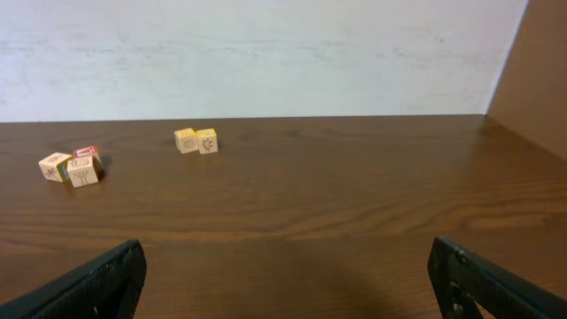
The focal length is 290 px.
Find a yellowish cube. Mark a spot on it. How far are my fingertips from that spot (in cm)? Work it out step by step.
Where the fingertips would meet: pixel (280, 263), depth ≈ 9.5 cm
Yellowish cube: pixel (205, 134), depth ≈ 46.4 cm
Forward = object depth - fingertip depth = 46.4 - 9.5 = 36.9 cm
Right of the fingertips ≈ -12.1 cm
Down from the fingertips ≈ -7.4 cm
Straight-line distance = √(forward² + right² + down²) = √(36.9² + (-12.1)² + (-7.4)²) = 39.5 cm
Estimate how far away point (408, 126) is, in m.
0.581
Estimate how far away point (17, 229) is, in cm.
32.2
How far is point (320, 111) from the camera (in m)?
0.606
